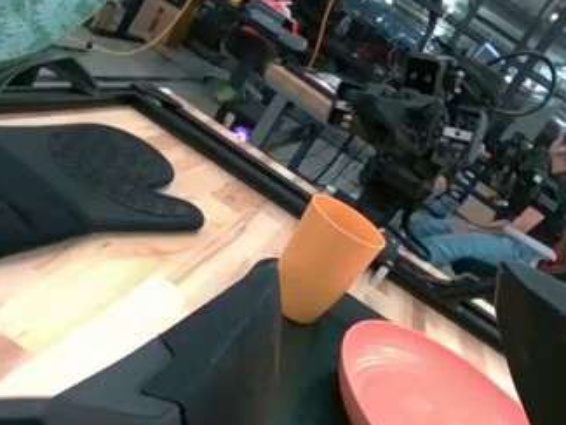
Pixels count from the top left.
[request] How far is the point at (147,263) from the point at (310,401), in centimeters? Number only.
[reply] 17.4
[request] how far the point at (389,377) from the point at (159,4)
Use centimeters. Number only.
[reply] 455.4
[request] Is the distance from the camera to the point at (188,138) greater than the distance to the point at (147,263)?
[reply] yes
